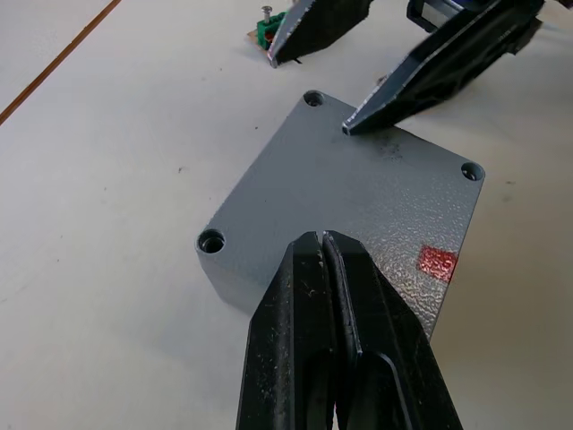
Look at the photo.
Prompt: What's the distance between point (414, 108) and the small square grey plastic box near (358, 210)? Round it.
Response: 5 cm

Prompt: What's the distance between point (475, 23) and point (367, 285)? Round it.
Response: 9 cm

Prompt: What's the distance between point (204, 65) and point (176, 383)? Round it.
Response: 18 cm

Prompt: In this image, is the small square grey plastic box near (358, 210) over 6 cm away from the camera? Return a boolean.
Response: true

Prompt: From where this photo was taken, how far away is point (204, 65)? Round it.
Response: 22 cm

